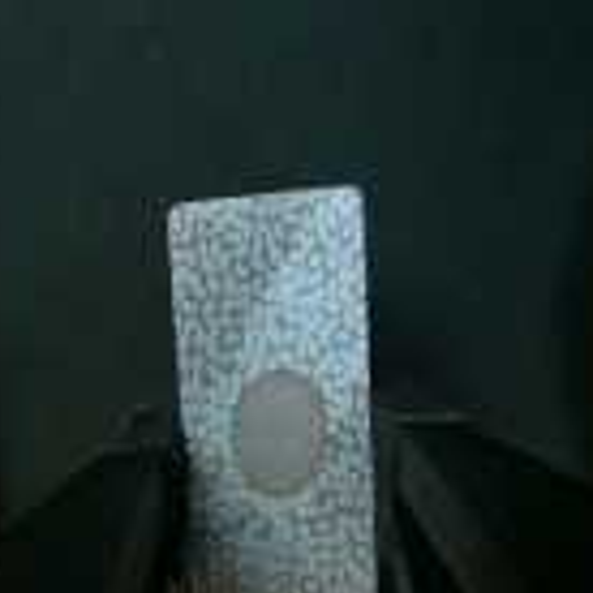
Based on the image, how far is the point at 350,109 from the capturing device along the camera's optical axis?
185 mm

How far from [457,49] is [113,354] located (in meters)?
0.112

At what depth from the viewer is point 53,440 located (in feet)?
0.611

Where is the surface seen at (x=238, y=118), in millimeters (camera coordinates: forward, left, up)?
(185, 16, 36)

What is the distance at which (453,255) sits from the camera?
18.5cm

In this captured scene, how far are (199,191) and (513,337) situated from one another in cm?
9.0

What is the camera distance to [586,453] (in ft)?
0.610

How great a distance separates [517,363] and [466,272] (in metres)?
0.023

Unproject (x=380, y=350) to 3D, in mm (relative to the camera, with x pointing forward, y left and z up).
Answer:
(186, -22, -11)

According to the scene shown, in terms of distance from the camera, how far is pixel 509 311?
0.608 ft

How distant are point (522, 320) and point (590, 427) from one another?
28 mm

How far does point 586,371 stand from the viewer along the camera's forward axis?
18.5 centimetres

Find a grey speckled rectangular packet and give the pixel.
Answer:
[277,427]

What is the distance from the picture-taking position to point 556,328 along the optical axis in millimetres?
185

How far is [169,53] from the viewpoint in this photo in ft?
0.607
